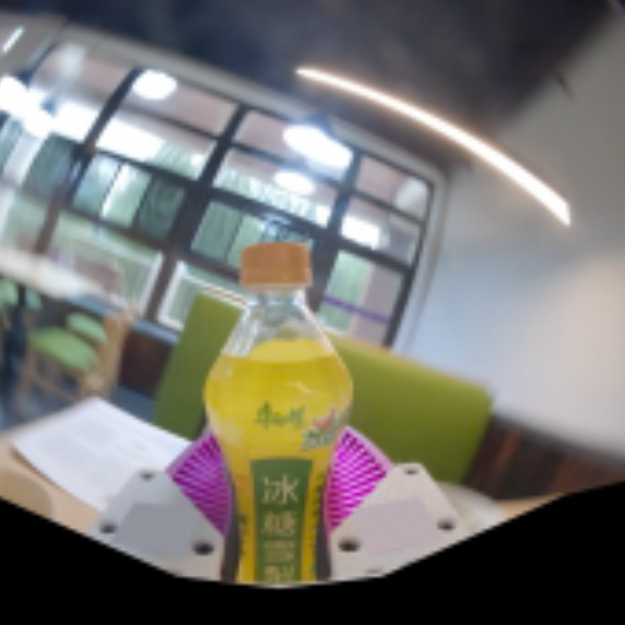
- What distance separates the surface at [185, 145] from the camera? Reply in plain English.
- I'd estimate 2.65 m.
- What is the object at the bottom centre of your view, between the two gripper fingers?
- A bottle of yellow drink
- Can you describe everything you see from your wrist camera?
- A plastic bottle of yellow drink with an orange cap and a green label panel stands upright between my gripper's white and purple fingers. Behind it are a green seat back, a sheet of white paper on a table, and some chairs with green seats to the left. Large dark-framed windows fill the back left, and a long curved-looking light runs along the dark ceiling.
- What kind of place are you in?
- An indoor seating area, like a café or lounge
